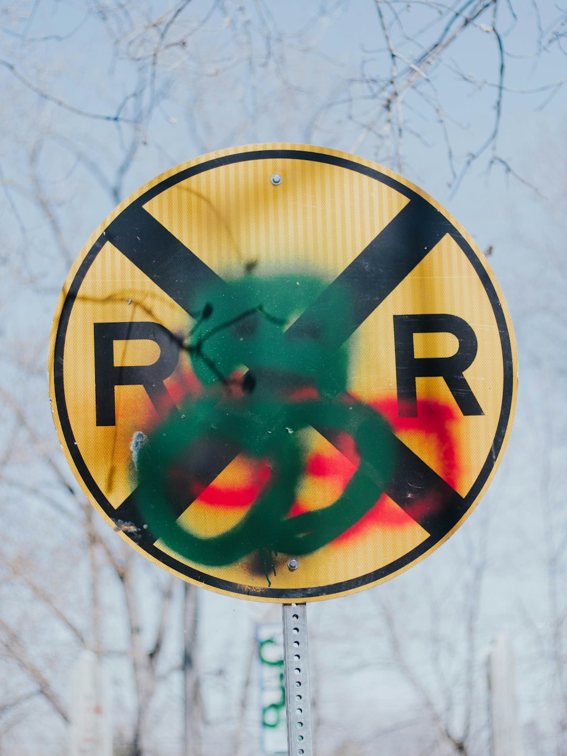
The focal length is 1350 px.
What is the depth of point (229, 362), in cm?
262.6
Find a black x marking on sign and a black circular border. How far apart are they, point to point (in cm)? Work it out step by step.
Black x marking on sign: at (366, 300), depth ≈ 266.5 cm
Black circular border: at (189, 569), depth ≈ 256.4 cm
Offset across the image ≈ 61.8 cm
Depth offset = 266.5 - 256.4 = 10.1 cm
Total distance = sqrt(offset across the image^2 + depth offset^2) = sqrt(61.8^2 + 10.1^2) = 62.6 cm
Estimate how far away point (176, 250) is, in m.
2.697
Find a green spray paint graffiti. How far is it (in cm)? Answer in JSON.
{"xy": [265, 421], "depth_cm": 259.8}
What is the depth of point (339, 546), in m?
2.560
